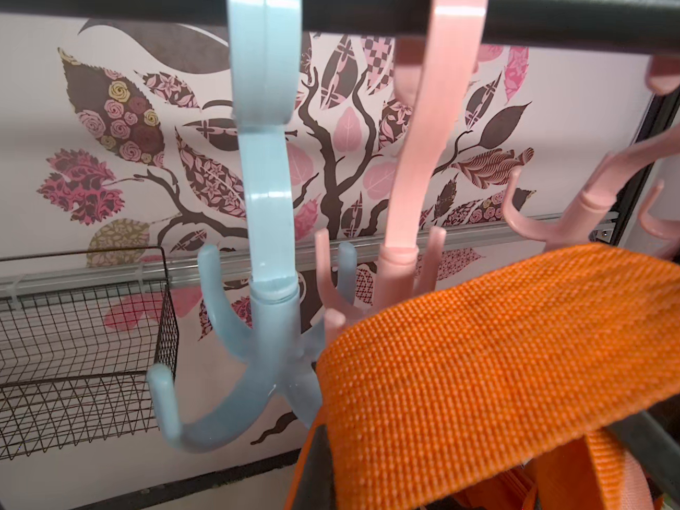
the point at 152,44 or the point at 209,500 in front: the point at 152,44
excess range of the point at 116,349 relative to the point at 254,173: 40.5 cm
distance between the point at 152,44 and the point at 525,389: 44.2 cm
the point at 525,389 vs the point at 150,255 farther: the point at 150,255
measured depth of the point at 672,313: 7.1 cm
